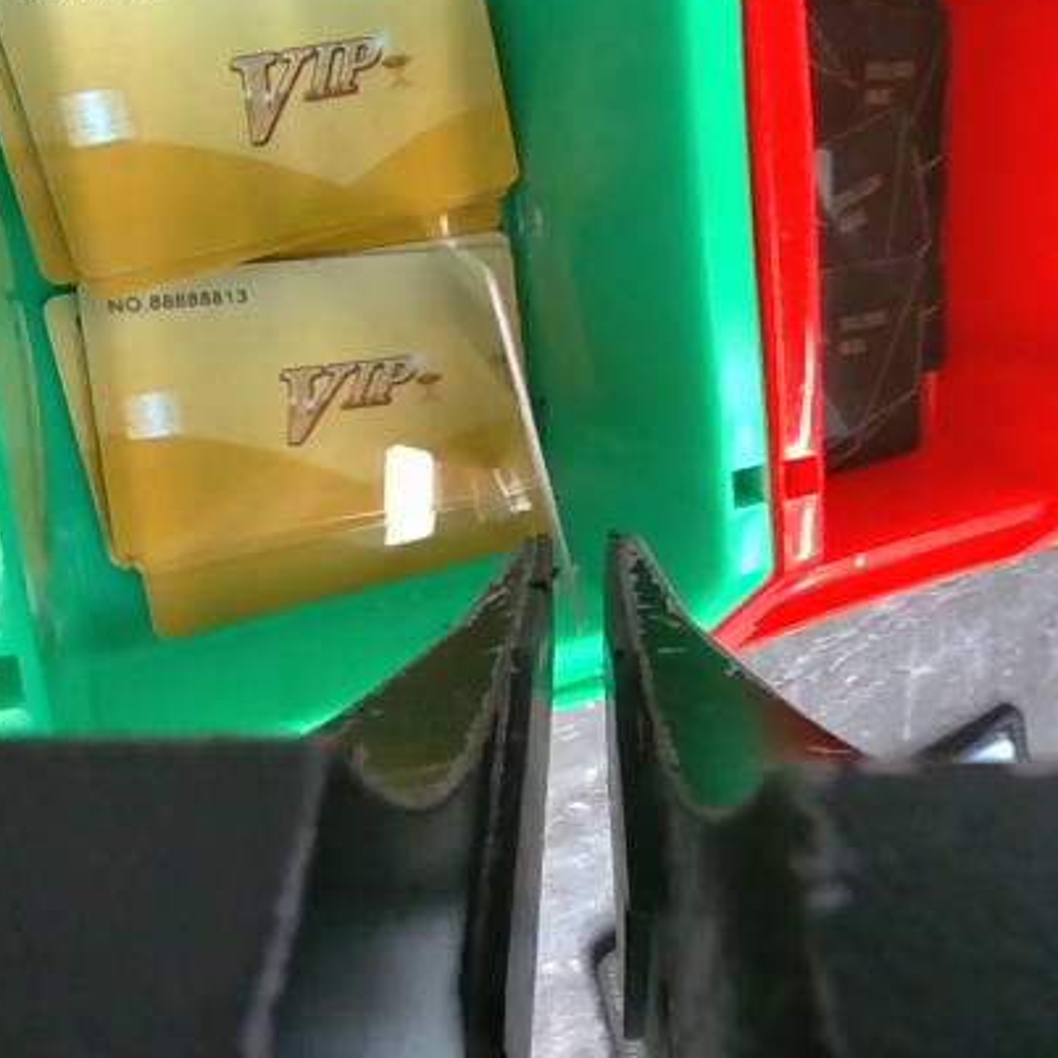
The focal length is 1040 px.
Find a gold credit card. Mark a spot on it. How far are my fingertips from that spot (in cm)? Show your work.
Where the fingertips would meet: at (575, 566), depth ≈ 14.9 cm
Gold credit card: at (248, 90), depth ≈ 18.5 cm
Ahead = object depth - fingertip depth = 18.5 - 14.9 = 3.6 cm
Right of the fingertips ≈ -6.0 cm
Down from the fingertips ≈ -8.1 cm
Total distance = √(ahead² + right² + down²) = √(3.6² + (-6.0)² + (-8.1)²) = 10.7 cm
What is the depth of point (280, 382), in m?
0.205
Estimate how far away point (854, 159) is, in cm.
25.3
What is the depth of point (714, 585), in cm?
17.7
